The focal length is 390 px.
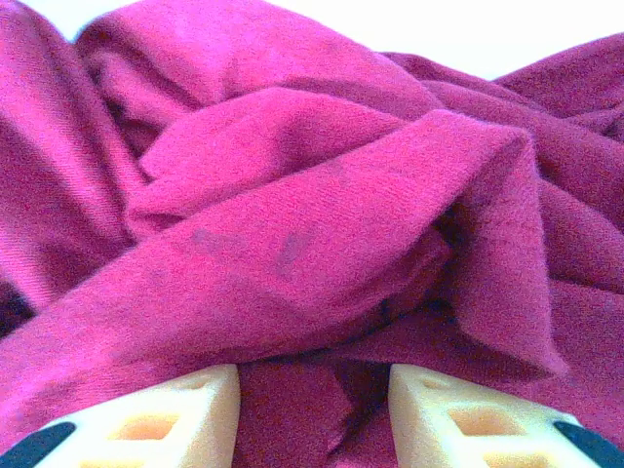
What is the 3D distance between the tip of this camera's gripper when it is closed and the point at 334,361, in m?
0.007

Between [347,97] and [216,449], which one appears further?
[347,97]

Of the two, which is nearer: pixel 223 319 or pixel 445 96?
pixel 223 319

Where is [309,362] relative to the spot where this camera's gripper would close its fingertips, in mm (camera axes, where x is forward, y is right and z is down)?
(3, -1, -4)

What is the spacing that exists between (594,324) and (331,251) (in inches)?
3.19

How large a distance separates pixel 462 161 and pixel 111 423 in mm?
80

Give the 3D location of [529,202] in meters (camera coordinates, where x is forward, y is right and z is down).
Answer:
(0.078, 0.045, -0.007)

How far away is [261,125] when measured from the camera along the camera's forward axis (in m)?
0.099

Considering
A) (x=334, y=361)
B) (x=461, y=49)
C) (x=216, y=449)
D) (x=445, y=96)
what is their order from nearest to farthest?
(x=216, y=449) → (x=334, y=361) → (x=445, y=96) → (x=461, y=49)

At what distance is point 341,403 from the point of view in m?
0.092

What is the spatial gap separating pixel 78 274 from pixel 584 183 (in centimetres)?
14.5

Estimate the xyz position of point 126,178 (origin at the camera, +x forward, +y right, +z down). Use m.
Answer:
(0.114, -0.056, -0.018)

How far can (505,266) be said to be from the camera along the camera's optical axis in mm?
80

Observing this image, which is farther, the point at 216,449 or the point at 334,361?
the point at 334,361

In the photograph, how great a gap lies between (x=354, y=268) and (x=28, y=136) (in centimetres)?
10.1

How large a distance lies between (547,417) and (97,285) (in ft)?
0.308

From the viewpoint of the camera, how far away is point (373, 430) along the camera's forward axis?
0.306 ft

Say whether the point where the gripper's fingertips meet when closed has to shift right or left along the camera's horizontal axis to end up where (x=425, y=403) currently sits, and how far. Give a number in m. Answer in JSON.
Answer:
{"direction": "right", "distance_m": 0.020}

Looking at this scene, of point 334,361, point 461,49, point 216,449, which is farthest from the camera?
point 461,49

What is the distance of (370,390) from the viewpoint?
0.318 ft

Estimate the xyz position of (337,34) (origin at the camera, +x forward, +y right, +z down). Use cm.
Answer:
(11.5, 0.8, -6.1)

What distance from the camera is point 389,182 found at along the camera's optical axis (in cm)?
7.9

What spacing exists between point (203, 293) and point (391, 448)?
58mm

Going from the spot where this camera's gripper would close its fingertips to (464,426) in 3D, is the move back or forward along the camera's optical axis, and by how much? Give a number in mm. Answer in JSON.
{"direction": "back", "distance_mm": 22}

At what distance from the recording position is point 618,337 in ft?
0.341

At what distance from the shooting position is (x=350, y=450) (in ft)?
0.302

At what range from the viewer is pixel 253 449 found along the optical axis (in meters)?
0.091
